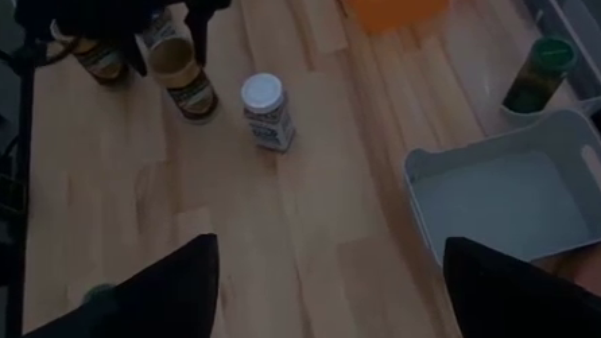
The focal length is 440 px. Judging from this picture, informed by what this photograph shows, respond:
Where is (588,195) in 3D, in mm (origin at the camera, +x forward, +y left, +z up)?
(467, -308, -29)

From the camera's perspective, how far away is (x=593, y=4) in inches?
62.29

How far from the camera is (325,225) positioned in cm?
51.8

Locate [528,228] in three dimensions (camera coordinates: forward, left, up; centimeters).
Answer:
(48.4, -25.3, -6.6)

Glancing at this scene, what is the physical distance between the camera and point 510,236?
0.48 metres

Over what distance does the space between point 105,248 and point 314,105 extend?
1.051ft

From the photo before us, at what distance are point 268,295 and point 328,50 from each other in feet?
1.13

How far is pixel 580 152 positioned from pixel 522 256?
126mm

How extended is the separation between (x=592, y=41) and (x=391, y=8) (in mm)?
253

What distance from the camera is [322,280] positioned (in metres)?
0.49

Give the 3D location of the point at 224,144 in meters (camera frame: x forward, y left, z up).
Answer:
(0.579, 0.100, 0.032)

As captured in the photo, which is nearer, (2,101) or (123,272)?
(123,272)

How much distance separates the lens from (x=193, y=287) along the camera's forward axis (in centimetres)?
8.5

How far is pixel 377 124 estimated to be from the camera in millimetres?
566

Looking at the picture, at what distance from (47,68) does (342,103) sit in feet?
1.49

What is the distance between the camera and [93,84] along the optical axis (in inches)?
25.38

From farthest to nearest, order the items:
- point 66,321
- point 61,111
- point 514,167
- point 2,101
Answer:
point 2,101 > point 61,111 > point 514,167 > point 66,321

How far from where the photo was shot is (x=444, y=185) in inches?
20.27

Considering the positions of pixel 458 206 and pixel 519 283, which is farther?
pixel 458 206

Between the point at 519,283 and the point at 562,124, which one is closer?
the point at 519,283

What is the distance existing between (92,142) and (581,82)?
636 mm

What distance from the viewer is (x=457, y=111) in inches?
22.10

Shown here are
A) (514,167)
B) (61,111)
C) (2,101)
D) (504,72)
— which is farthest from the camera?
(2,101)
